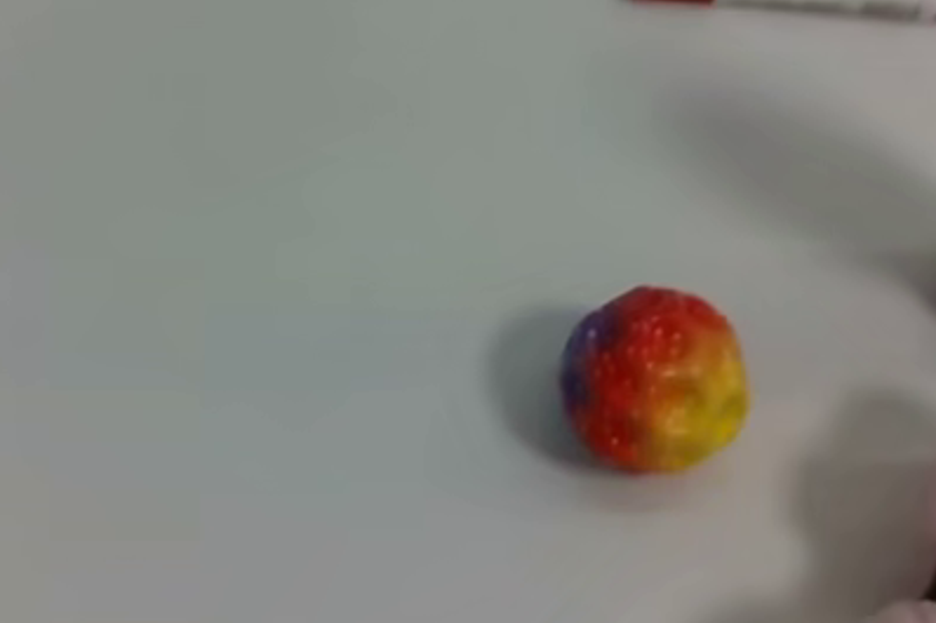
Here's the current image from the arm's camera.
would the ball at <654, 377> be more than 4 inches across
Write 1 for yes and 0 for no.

0

